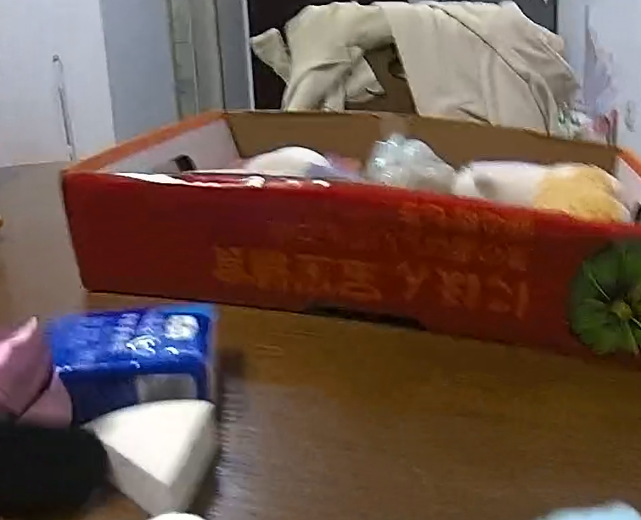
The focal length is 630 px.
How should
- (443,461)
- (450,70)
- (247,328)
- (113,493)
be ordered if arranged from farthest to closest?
1. (450,70)
2. (247,328)
3. (443,461)
4. (113,493)

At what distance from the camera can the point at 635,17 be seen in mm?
1626

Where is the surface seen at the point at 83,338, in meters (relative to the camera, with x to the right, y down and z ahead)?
(-0.095, 0.029, 0.241)

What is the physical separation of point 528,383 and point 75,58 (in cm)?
292.3

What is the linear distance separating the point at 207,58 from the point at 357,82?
3284 millimetres

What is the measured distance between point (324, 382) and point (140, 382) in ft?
0.258

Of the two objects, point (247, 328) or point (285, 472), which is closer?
point (285, 472)

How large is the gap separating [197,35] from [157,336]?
13.862 ft

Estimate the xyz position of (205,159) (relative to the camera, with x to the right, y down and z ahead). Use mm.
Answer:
(-86, -80, 482)

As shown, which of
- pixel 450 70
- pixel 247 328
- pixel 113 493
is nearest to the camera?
pixel 113 493

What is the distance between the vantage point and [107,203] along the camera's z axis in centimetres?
32.2

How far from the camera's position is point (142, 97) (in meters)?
3.130

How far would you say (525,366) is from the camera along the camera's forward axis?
0.279m

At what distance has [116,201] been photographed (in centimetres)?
31.9

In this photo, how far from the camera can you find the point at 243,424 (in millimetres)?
234

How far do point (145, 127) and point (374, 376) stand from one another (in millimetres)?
3156

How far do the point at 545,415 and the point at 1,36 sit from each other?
10.441 ft

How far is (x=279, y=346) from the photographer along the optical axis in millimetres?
289

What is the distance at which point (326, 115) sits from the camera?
51.2 centimetres

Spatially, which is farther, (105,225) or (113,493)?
(105,225)

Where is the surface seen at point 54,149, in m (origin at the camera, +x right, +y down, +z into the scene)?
(-1.272, -0.600, 2.913)

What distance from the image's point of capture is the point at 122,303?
33.6cm

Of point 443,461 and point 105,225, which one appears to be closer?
point 443,461
